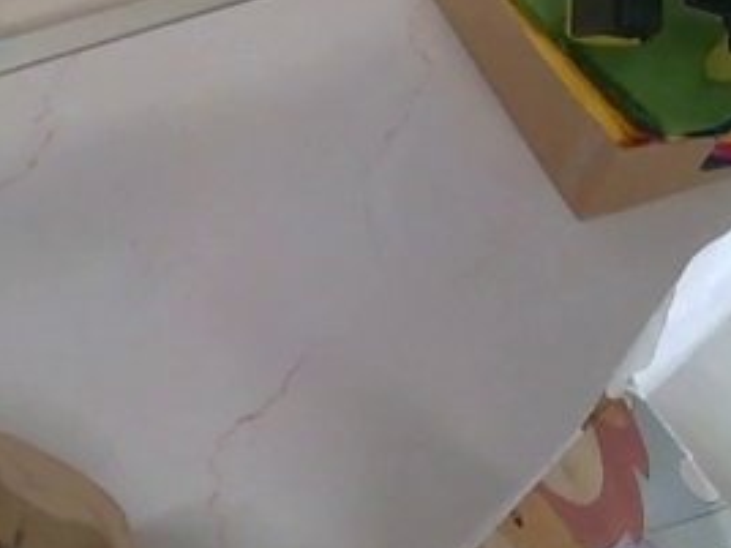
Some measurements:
So how far away from us is point 287,445 in this picture?
A. 26.5cm
B. 8.2cm
C. 14.8cm
D. 47.7cm
=> D. 47.7cm
Guess how far point 549,331 is from the lens.
A. 20.3cm
B. 12.5cm
C. 33.1cm
D. 53.9cm
=> D. 53.9cm
I need to know which of point 91,249 and point 432,80 is farther from the camera.
A. point 432,80
B. point 91,249
=> A. point 432,80
how far is point 91,249 from point 287,445 in real life
A. 13.5cm
B. 27.4cm
C. 3.3cm
D. 6.7cm
=> A. 13.5cm
Range to point 617,69?
A. 55.9cm
B. 30.2cm
C. 8.8cm
D. 16.4cm
=> A. 55.9cm
Calculate the distance from point 432,80 to point 66,546.
A. 144.2cm
B. 16.6cm
C. 70.1cm
D. 34.1cm
=> D. 34.1cm
What is the direct line distance between point 617,69 and point 99,513?
A. 23.4cm
B. 15.9cm
C. 34.4cm
=> C. 34.4cm
How far back from the lens is point 99,513?
A. 24.3cm
B. 38.7cm
=> B. 38.7cm
